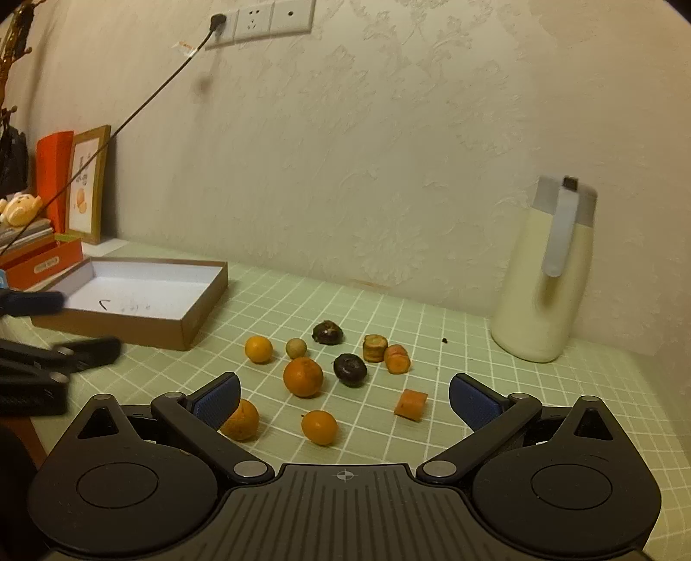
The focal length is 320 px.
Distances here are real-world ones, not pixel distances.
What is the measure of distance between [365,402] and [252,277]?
366 mm

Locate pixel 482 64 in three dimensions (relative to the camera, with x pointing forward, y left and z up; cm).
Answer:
(40.5, -22.8, 38.9)

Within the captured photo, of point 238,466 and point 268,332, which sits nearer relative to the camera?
point 238,466

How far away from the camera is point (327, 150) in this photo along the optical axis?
54.7 cm

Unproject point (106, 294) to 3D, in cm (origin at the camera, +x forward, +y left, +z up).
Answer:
(47.4, 44.0, 0.3)

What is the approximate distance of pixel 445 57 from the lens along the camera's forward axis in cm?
41.8

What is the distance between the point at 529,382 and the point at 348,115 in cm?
52.1

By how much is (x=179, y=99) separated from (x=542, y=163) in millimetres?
773

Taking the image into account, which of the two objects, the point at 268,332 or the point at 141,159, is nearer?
the point at 268,332

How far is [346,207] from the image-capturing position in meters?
0.579

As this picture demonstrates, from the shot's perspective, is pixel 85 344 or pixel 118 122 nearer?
pixel 85 344

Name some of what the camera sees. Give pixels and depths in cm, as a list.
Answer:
- green gridded tablecloth [277,311]: 50.2 cm
- shallow cardboard box [203,313]: 44.0 cm

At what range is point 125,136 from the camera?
65.9cm

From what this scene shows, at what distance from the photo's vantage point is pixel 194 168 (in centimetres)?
63.8

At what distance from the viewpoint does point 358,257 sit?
608 mm

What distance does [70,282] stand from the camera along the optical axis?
0.455m

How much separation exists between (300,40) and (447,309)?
0.585 m

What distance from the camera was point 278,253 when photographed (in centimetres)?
65.5
